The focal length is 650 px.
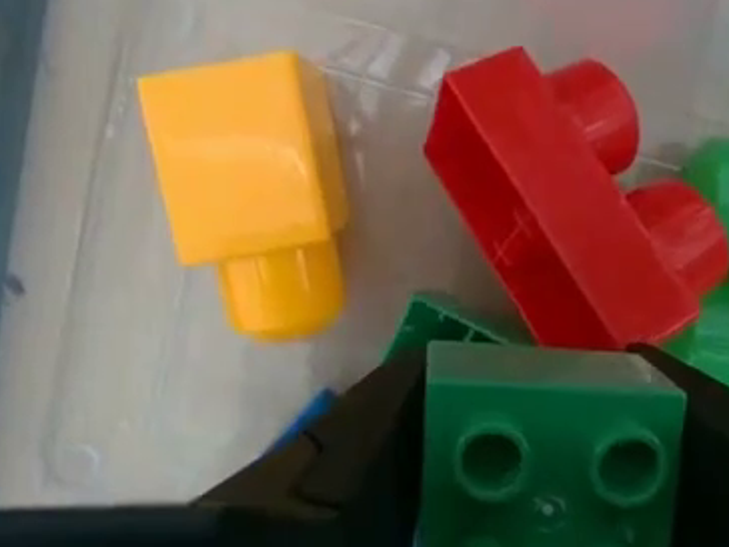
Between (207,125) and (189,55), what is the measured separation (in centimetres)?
4.2

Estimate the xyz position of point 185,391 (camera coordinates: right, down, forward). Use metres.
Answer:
(-0.045, 0.030, 0.177)

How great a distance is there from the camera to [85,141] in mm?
169

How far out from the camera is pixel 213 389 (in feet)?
0.576

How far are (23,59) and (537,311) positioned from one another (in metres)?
0.137

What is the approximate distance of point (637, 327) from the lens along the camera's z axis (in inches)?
4.33

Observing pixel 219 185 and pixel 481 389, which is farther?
pixel 219 185

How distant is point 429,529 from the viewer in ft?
0.262

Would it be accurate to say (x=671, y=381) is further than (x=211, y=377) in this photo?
No

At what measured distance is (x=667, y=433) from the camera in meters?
0.074

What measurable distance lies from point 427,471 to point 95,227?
124 millimetres

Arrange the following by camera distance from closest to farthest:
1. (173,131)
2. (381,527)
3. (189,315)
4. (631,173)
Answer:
(381,527) → (173,131) → (631,173) → (189,315)

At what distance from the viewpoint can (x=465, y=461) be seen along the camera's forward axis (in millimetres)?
78

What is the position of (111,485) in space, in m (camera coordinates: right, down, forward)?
(-0.066, 0.056, 0.184)

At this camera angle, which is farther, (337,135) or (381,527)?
(337,135)

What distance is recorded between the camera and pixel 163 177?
0.435 ft

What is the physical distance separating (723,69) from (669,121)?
18 mm

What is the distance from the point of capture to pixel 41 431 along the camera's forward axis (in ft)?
0.602

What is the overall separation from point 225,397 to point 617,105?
0.394ft

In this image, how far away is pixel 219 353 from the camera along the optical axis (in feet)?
0.570

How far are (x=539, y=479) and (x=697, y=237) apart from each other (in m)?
0.066

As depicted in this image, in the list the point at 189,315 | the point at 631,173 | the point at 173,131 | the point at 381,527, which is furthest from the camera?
the point at 189,315

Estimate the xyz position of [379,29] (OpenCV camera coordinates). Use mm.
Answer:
(4, -59, 155)
